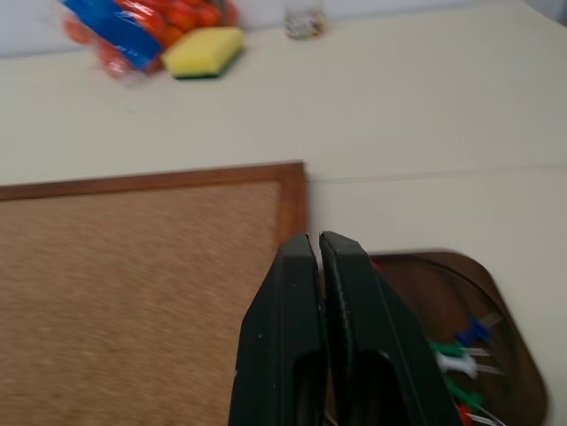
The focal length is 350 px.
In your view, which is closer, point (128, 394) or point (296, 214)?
point (128, 394)

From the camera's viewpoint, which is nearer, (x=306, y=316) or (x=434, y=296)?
(x=306, y=316)

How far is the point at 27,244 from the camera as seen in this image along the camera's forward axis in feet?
0.735

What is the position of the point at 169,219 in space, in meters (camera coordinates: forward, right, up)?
(0.227, -0.072, -0.005)

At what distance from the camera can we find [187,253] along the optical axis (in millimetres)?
205

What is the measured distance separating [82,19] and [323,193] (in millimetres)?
350

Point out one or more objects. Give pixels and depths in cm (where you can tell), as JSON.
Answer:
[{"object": "pale counter", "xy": [400, 116]}, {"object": "dark brown rounded tray", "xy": [483, 311], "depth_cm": 16.4}, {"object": "wood-framed corkboard", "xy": [133, 265], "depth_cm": 20.2}, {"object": "yellow sponge", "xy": [203, 50], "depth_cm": 39.1}]

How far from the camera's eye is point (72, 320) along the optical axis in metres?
0.179

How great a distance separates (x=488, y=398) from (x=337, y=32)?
45.2 centimetres

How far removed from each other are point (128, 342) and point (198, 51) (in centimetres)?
33.1

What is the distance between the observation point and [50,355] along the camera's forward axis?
166 mm

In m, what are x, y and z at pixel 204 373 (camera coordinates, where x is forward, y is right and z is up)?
(0.154, -0.033, -0.071)

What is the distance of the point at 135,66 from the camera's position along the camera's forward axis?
406 millimetres

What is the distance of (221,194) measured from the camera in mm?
240

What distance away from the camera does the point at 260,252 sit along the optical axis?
0.659ft

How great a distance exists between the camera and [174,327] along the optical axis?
0.562 feet

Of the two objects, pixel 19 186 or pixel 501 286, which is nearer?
pixel 501 286

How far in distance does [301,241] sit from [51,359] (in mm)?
153
